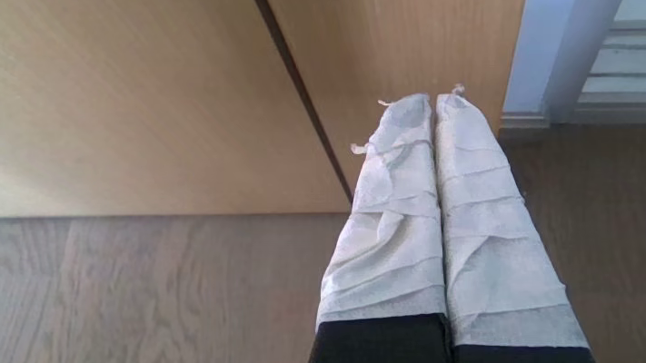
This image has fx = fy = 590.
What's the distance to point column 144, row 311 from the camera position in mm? 775
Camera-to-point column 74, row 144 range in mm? 574
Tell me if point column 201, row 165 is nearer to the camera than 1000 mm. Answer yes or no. Yes.
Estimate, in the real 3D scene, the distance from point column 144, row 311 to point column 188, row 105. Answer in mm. 386
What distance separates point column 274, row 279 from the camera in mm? 761
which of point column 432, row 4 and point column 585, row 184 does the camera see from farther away point column 585, row 184
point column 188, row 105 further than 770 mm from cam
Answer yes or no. No.
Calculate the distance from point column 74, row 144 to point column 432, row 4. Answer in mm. 385
